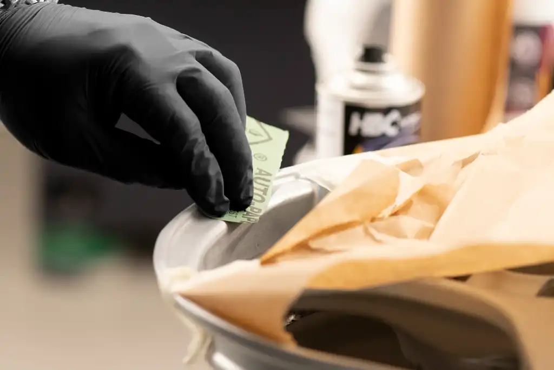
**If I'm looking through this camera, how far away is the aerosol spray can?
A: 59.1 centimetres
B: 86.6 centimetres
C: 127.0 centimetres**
A

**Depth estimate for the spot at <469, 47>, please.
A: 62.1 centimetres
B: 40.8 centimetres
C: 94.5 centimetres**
A

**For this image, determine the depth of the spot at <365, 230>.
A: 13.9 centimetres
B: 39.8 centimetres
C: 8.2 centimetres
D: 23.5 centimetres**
B

